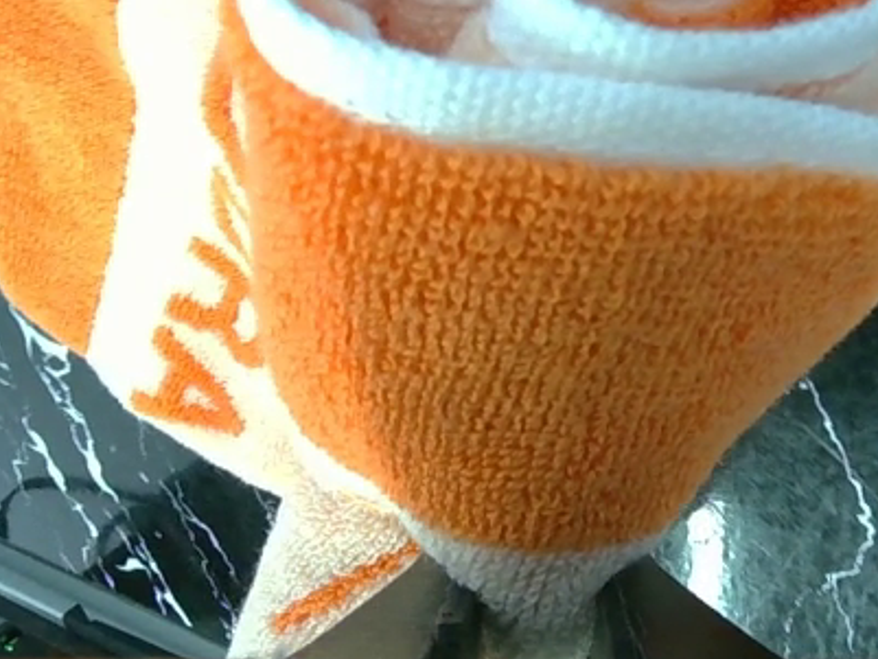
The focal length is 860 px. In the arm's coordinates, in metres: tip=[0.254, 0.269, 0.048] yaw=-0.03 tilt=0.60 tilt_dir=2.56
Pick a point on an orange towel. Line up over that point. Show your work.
Orange towel: at (495, 270)
Where the gripper would land: (633, 411)
Error right in the picture ≈ 0.021 m (measured in the arm's xy plane; from this camera angle, the point appears left of the landing spot)
Error up in the picture ≈ 0.066 m
Picture right, in the arm's axes = (cos(yaw), sin(yaw)) = (cos(-0.03), sin(-0.03)) = (1.000, -0.030)
Picture up, in the arm's axes = (-sin(yaw), cos(yaw)) = (0.030, 1.000)
Move = error right × picture right + error up × picture up = 0.021 × (1.000, -0.030) + 0.066 × (0.030, 1.000) = (0.023, 0.065) m
Goal = tip + move = (0.254, 0.269) + (0.023, 0.065) = (0.277, 0.334) m
Length of the move = √(0.023² + 0.065²) = 0.069 m
Already lined up (within 0.02 m)? 0.069 ≥ 0.02, so no
